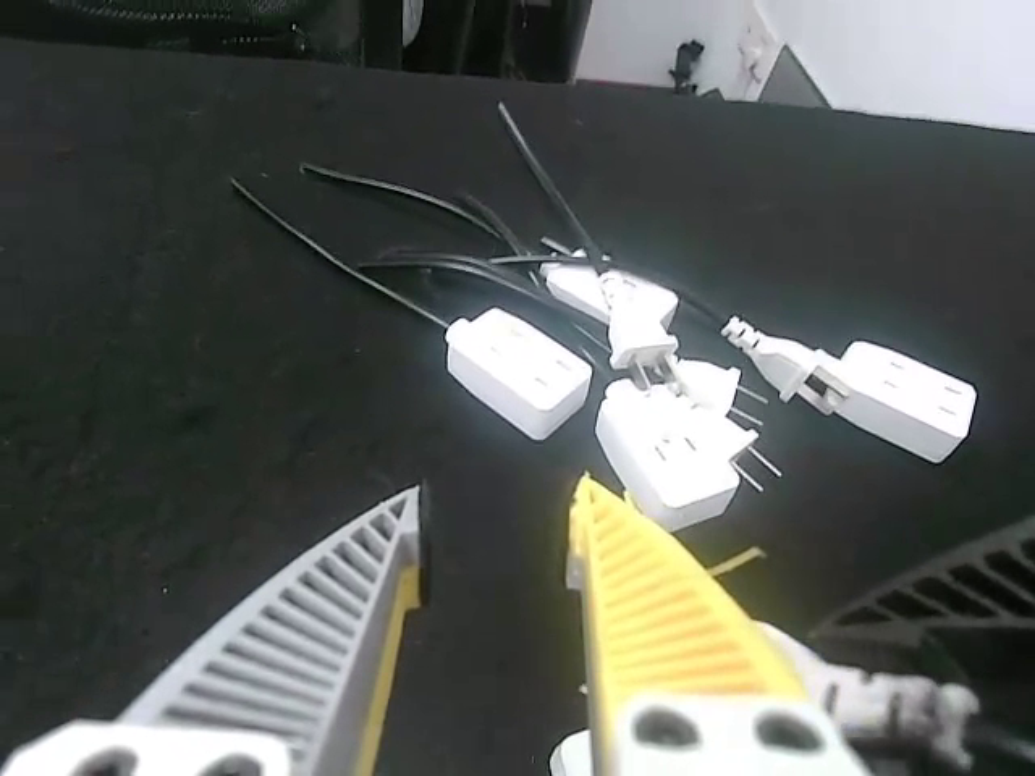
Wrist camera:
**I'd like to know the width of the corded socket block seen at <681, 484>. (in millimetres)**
29 mm

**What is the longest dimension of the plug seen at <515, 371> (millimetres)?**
57 mm

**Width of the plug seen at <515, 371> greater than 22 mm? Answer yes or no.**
Yes

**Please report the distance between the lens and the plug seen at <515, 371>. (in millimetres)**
263 mm

